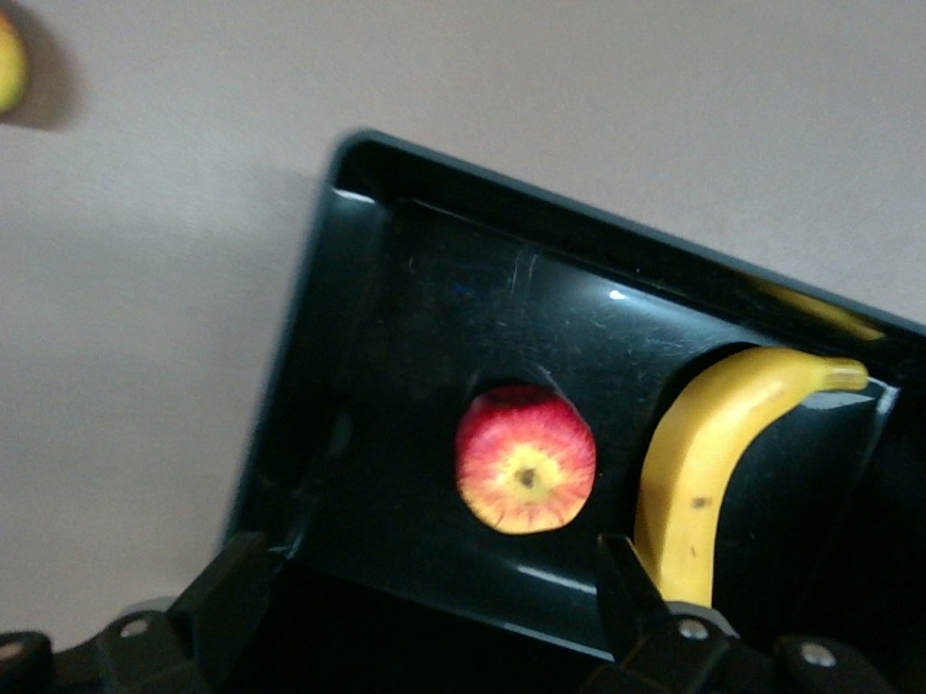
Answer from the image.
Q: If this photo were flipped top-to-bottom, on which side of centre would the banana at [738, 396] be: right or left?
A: Right
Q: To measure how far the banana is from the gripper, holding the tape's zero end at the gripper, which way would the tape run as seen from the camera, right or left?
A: Right
